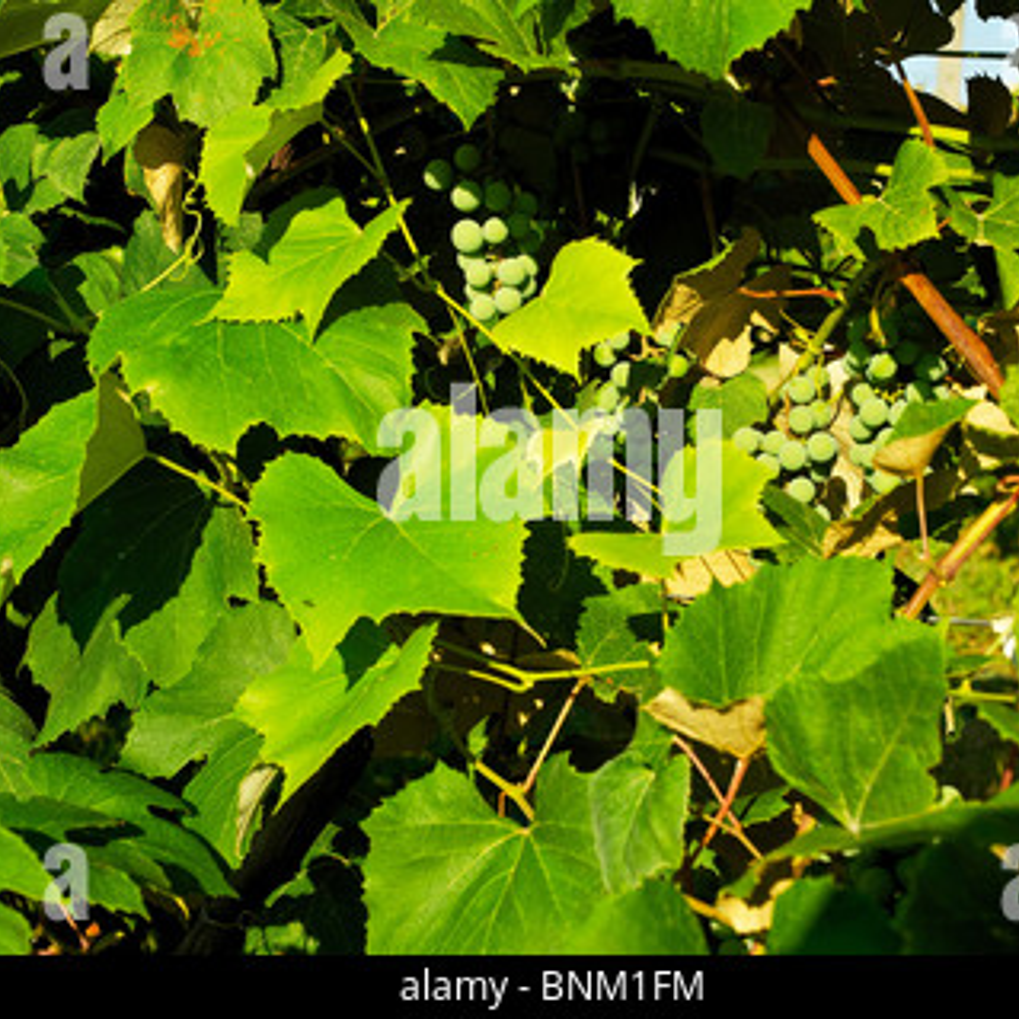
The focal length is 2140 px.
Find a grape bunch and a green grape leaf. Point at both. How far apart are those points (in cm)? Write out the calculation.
Grape bunch: at (490, 234), depth ~ 110.4 cm
Green grape leaf: at (263, 362), depth ~ 103.2 cm
Difference across the image ~ 12.9 cm
Depth difference = 110.4 - 103.2 = 7.2 cm
Straight-line distance = sqrt(difference across the image**2 + depth difference**2) = sqrt(12.9**2 + 7.2**2) = 14.8 cm
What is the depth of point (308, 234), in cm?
106.8
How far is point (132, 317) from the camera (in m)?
1.057
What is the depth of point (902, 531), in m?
1.073
